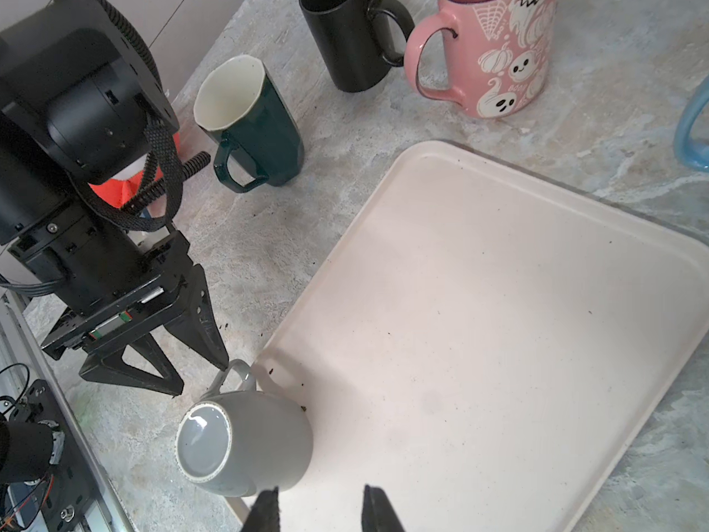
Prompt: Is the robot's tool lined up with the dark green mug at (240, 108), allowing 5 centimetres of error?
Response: no

